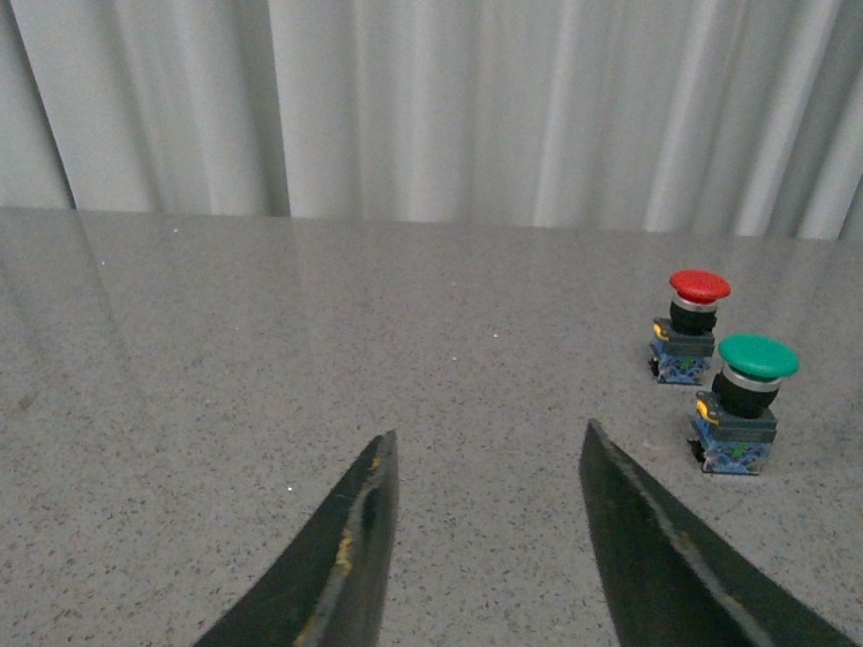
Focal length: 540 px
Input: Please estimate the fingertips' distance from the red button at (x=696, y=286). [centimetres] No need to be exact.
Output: 31cm.
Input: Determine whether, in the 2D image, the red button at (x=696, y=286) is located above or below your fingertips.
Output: Above.
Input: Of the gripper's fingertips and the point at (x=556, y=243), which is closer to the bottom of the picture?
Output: The gripper's fingertips.
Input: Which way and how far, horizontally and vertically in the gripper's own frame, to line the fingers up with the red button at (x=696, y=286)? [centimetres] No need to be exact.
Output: Right by 17cm, then down by 8cm.
